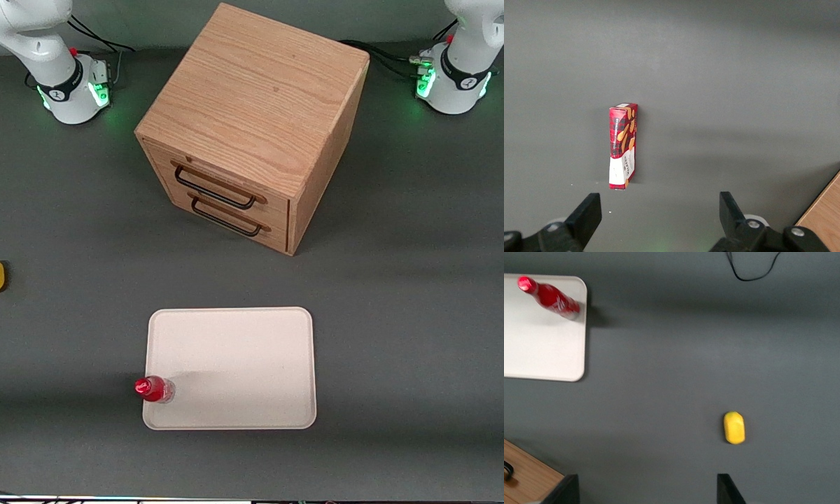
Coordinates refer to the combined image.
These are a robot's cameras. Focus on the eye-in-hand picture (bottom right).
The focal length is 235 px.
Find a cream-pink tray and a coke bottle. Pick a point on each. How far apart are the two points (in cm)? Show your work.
Cream-pink tray: pixel (517, 344), depth ≈ 62.7 cm
Coke bottle: pixel (551, 297), depth ≈ 48.3 cm
Offset across the image ≈ 17.0 cm
Depth offset = 62.7 − 48.3 = 14.4 cm
Straight-line distance = √(offset across the image² + depth offset²) = √(17.0² + 14.4²) = 22.3 cm
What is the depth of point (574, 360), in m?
0.620
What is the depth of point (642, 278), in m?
0.587
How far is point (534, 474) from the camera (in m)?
0.593
